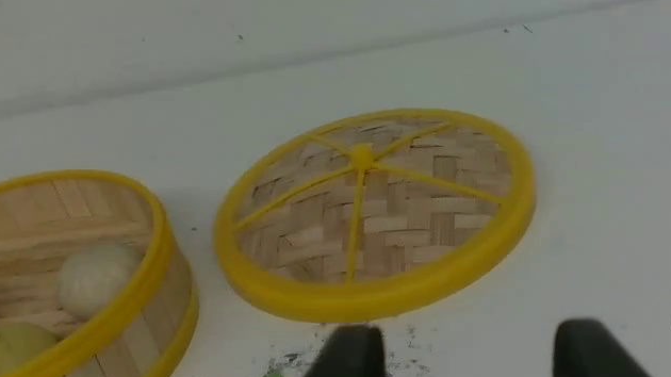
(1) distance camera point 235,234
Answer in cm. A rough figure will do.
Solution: 65
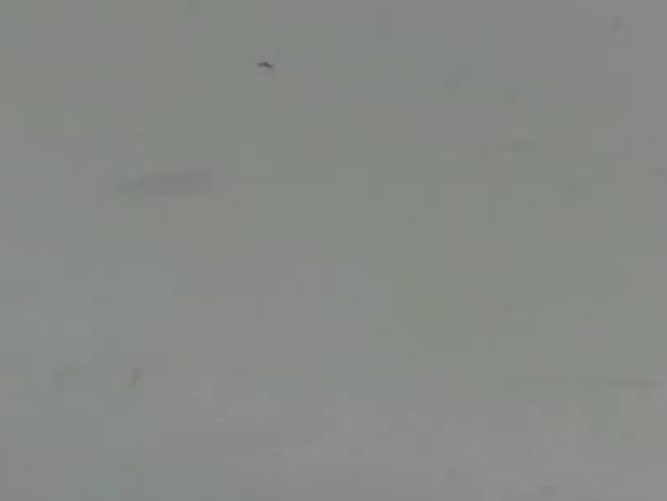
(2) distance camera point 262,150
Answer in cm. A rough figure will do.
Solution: 34
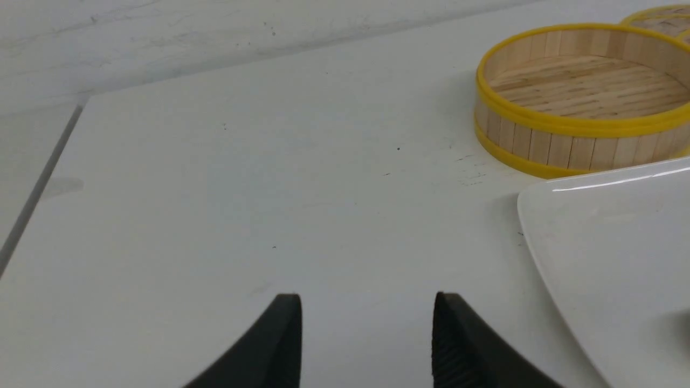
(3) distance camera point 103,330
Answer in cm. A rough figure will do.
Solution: 41
